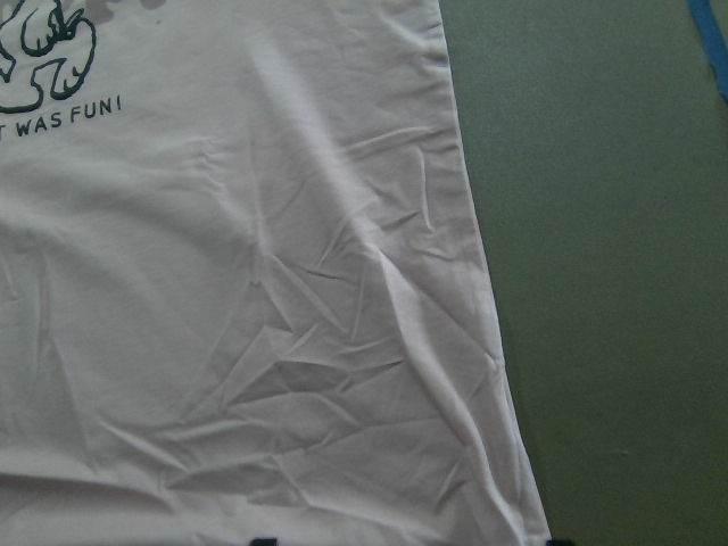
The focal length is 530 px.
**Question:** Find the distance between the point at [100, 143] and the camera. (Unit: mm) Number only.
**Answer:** 299

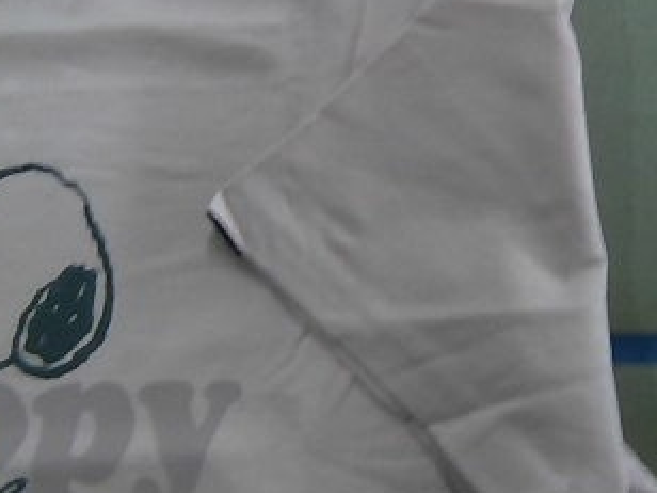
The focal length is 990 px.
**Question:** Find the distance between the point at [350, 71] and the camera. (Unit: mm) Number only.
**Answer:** 354

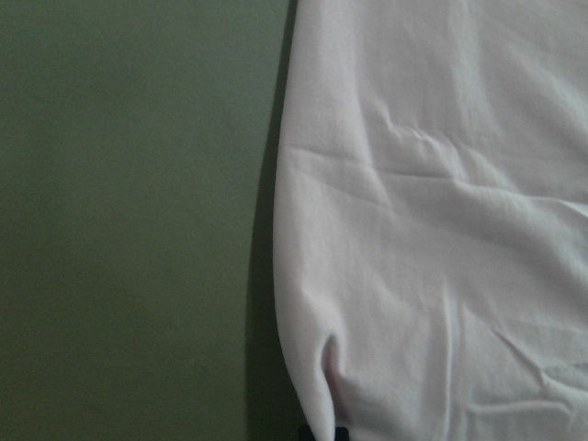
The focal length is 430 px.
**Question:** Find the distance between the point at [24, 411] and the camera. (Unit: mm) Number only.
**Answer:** 141

